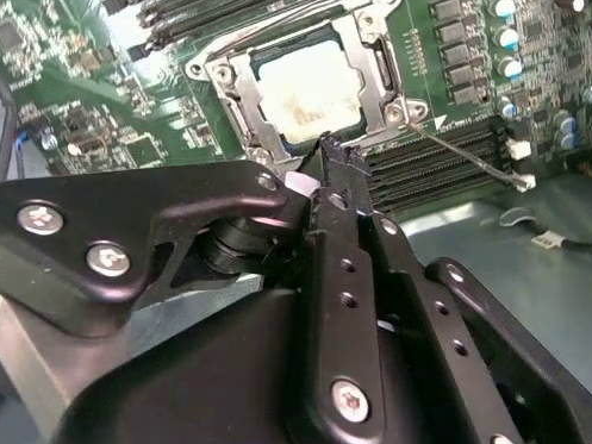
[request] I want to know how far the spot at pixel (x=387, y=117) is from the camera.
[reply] 0.225 m
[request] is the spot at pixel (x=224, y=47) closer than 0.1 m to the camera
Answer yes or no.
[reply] No
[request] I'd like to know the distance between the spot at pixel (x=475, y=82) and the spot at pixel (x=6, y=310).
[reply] 0.213 m
